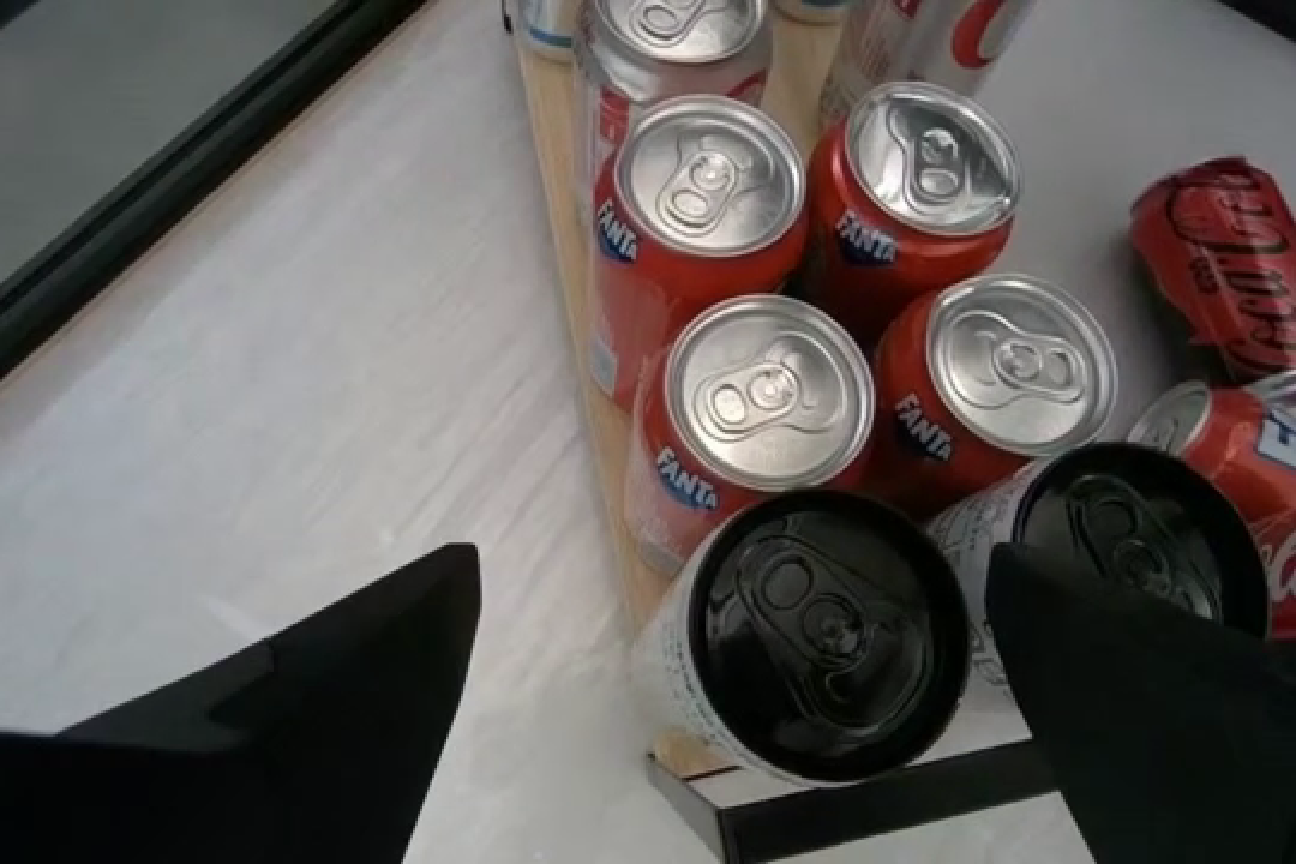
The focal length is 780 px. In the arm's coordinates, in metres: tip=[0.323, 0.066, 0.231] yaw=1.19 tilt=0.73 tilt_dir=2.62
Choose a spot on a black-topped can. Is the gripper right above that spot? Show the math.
Black-topped can: at (800, 656)
Spot straight below the gripper: (684, 616)
Offset right in the picture: about 0.021 m
Offset up in the picture: about -0.008 m
Picture right, in the arm's axes = (cos(yaw), sin(yaw)) = (cos(1.19), sin(1.19)) = (0.372, 0.928)
Picture up, in the arm's axes = (-sin(yaw), cos(yaw)) = (-0.928, 0.372)
Move = offset right * picture right + offset up * picture up = 0.021 * (0.372, 0.928) + (-0.008) * (-0.928, 0.372) = (0.015, 0.017) m
New position = tip + move = (0.323, 0.066) + (0.015, 0.017) = (0.338, 0.083) m
Length of the move = sqrt(0.015^2 + 0.017^2) = 0.023 m
Lined up (within 0.02 m)? 0.023 >= 0.02, so no
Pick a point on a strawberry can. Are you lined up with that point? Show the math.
Strawberry can: at (752, 418)
Spot straight below the gripper: (684, 616)
Offset right in the picture: about 0.023 m
Offset up in the picture: about 0.053 m
Picture right, in the arm's axes = (cos(yaw), sin(yaw)) = (cos(1.19), sin(1.19)) = (0.372, 0.928)
Picture up, in the arm's axes = (-sin(yaw), cos(yaw)) = (-0.928, 0.372)
Move = offset right * picture right + offset up * picture up = 0.023 * (0.372, 0.928) + 0.053 * (-0.928, 0.372) = (-0.041, 0.041) m
New position = tip + move = (0.323, 0.066) + (-0.041, 0.041) = (0.282, 0.107) m
Length of the move = sqrt((-0.041)^2 + 0.041^2) = 0.058 m
Lined up (within 0.02 m)? 0.058 >= 0.02, so no
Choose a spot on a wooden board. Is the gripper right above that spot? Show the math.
Wooden board: at (805, 39)
Spot straight below the gripper: (684, 616)
Offset right in the picture: about 0.089 m
Offset up in the picture: about 0.313 m
Picture right, in the arm's axes = (cos(yaw), sin(yaw)) = (cos(1.19), sin(1.19)) = (0.372, 0.928)
Picture up, in the arm's axes = (-sin(yaw), cos(yaw)) = (-0.928, 0.372)
Move = offset right * picture right + offset up * picture up = 0.089 * (0.372, 0.928) + 0.313 * (-0.928, 0.372) = (-0.257, 0.199) m
New position = tip + move = (0.323, 0.066) + (-0.257, 0.199) = (0.066, 0.265) m
Length of the move = sqrt((-0.257)^2 + 0.199^2) = 0.325 m
Lined up (within 0.02 m)? 0.325 >= 0.02, so no
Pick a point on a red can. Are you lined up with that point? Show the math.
Red can: at (1242, 286)
Spot straight below the gripper: (684, 616)
Offset right in the picture: about 0.286 m
Offset up in the picture: about 0.174 m
Picture right, in the arm's axes = (cos(yaw), sin(yaw)) = (cos(1.19), sin(1.19)) = (0.372, 0.928)
Picture up, in the arm's axes = (-sin(yaw), cos(yaw)) = (-0.928, 0.372)
Move = offset right * picture right + offset up * picture up = 0.286 * (0.372, 0.928) + 0.174 * (-0.928, 0.372) = (-0.055, 0.330) m
New position = tip + move = (0.323, 0.066) + (-0.055, 0.330) = (0.268, 0.396) m
Length of the move = sqrt((-0.055)^2 + 0.330^2) = 0.335 m
Lined up (within 0.02 m)? 0.335 >= 0.02, so no
